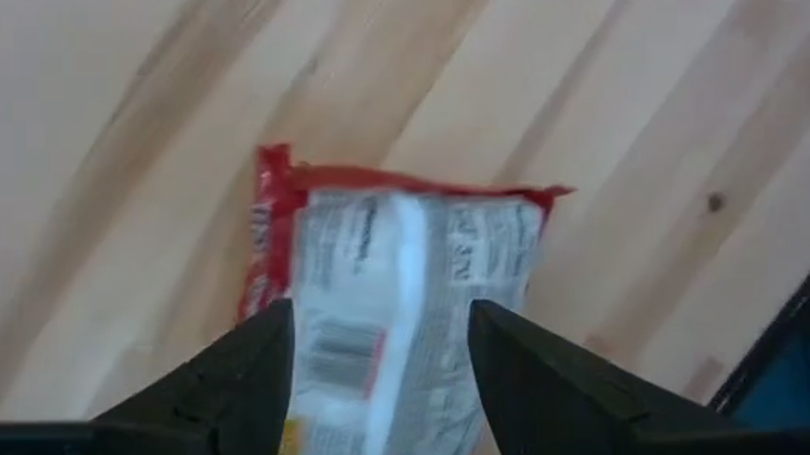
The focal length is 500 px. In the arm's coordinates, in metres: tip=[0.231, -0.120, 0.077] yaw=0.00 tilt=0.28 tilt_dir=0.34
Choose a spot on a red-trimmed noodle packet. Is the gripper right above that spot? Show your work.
Red-trimmed noodle packet: at (386, 245)
Spot straight below the gripper: (323, 248)
Gap right in the image ≈ 0.020 m
Gap up in the image ≈ 0.001 m
Image right, in the arm's axes = (cos(yaw), sin(yaw)) = (cos(0.00), sin(0.00)) = (1.000, 0.000)
Image up, in the arm's axes = (-sin(yaw), cos(yaw)) = (0.000, 1.000)
Move = gap right · image right + gap up · image up = 0.020 · (1.000, 0.000) + 0.001 · (0.000, 1.000) = (0.020, 0.001) m
Target = tip + move = (0.231, -0.120) + (0.020, 0.001) = (0.251, -0.119) m
Distance to move = √(0.020² + 0.001²) = 0.02002 m
Lined up (within 0.02 m)? 0.02002 ≥ 0.02, so no
